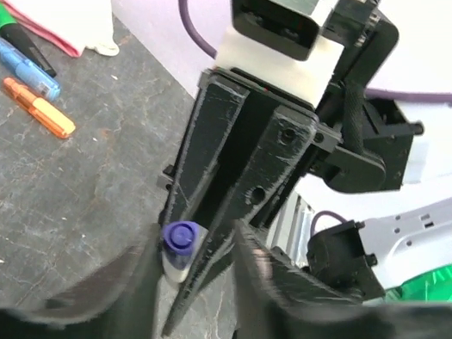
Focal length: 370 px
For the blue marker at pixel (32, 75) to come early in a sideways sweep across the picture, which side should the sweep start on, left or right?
left
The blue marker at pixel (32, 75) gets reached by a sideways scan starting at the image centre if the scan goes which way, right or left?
left
